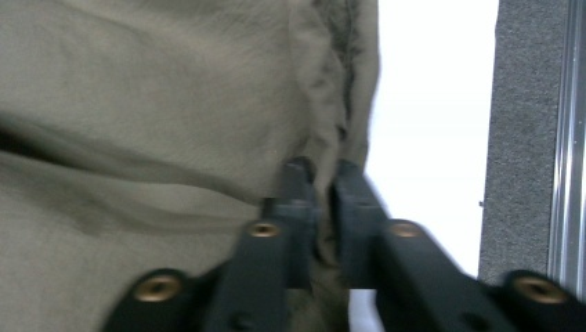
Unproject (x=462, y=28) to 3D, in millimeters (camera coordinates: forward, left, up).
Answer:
(136, -78, 63)

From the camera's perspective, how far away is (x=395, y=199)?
0.117 m

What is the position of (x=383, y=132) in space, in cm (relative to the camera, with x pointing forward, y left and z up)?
(11.3, -3.5, 1.3)

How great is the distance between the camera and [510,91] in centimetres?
84.3

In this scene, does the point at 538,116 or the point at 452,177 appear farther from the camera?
the point at 538,116

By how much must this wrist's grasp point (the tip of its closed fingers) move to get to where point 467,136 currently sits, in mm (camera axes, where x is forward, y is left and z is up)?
(16, -67, 21)

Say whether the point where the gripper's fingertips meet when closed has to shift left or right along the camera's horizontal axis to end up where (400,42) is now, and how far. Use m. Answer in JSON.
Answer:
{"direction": "right", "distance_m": 0.036}

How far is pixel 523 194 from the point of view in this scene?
31.60 inches

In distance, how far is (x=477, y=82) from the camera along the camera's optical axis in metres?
0.132

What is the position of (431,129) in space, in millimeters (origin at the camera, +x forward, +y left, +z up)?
(129, -61, 16)

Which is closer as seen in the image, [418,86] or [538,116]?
[418,86]

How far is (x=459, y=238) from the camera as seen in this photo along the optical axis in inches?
4.69

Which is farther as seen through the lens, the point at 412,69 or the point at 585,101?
the point at 585,101

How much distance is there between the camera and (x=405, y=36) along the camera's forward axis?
0.130 m

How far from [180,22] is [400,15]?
0.305ft

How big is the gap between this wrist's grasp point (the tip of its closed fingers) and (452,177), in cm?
6.0

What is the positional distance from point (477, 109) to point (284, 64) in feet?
0.282

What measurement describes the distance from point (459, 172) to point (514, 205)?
0.863m

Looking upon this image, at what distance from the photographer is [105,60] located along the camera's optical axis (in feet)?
0.404

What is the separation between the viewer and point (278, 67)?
0.399 feet

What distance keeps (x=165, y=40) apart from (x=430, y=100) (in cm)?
11.5

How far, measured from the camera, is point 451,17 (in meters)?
0.137
